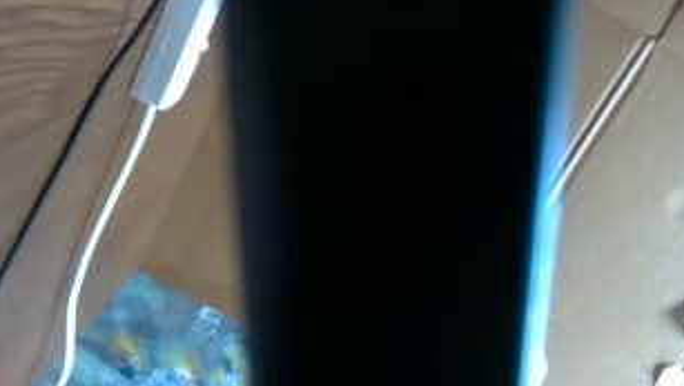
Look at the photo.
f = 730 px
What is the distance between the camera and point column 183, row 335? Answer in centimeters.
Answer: 105.9 centimeters
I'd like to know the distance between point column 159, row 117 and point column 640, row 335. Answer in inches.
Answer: 29.2 inches
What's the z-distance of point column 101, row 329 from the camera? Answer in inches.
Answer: 41.9 inches
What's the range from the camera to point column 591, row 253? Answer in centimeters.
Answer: 97.5 centimeters
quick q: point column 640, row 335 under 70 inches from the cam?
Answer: yes
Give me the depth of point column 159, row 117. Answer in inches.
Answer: 25.6 inches
